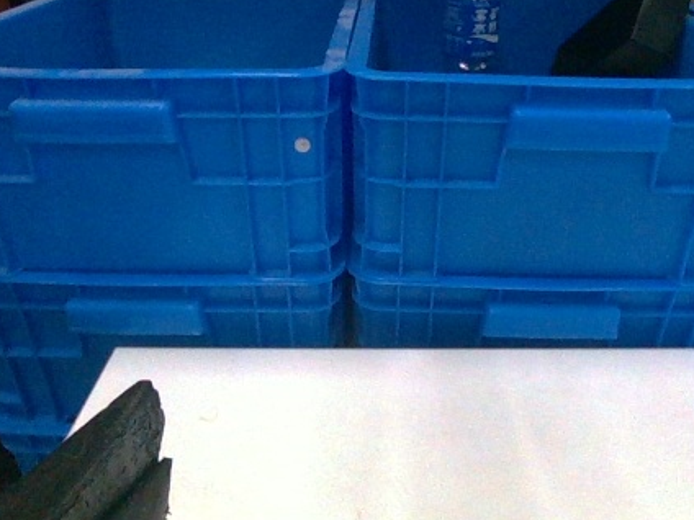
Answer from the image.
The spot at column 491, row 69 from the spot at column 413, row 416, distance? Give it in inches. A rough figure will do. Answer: Looks like 18 inches.
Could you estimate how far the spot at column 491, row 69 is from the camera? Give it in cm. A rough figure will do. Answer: Approximately 75 centimetres.
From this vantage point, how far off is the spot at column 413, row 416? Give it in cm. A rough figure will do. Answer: 45 centimetres or so.
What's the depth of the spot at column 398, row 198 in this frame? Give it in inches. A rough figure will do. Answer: Estimated at 18 inches.
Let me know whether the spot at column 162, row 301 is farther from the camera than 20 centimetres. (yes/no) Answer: Yes
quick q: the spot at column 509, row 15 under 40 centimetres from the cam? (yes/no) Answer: No
